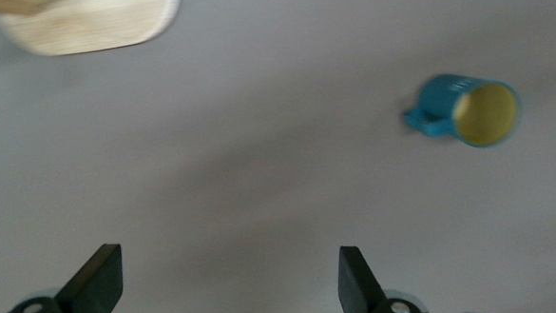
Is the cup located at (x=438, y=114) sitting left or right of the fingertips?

For the cup located at (x=438, y=114), it's right.

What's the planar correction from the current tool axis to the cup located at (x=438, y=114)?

Shift 0.239 m right and 0.035 m up.

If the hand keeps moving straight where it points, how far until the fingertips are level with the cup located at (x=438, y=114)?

The cup located at (x=438, y=114) is 0.298 m ahead.

